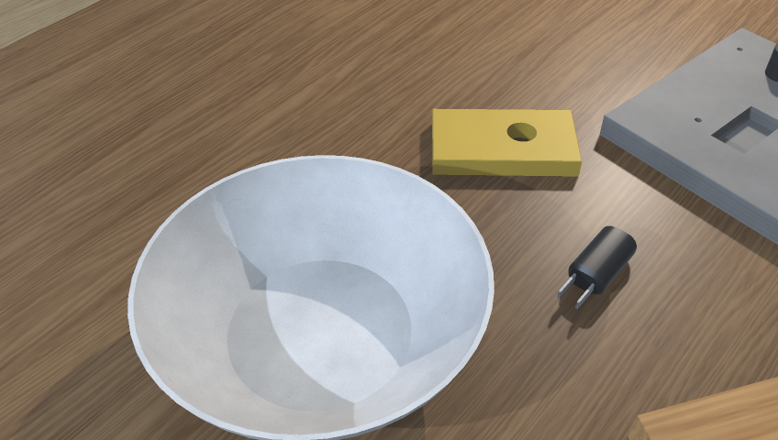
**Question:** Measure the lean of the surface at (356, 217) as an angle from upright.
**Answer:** 44°

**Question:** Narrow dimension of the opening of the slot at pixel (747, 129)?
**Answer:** 0.027m

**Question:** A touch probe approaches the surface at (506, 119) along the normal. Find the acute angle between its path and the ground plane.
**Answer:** 90°

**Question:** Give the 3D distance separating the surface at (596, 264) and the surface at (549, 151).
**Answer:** 0.112m

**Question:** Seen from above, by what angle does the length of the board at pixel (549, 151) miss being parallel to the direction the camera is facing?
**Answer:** 87°

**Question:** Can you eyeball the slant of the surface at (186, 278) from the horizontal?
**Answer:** 49°

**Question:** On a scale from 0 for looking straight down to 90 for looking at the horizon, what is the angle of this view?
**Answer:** 44°

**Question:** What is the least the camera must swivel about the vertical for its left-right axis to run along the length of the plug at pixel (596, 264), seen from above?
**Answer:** 50°

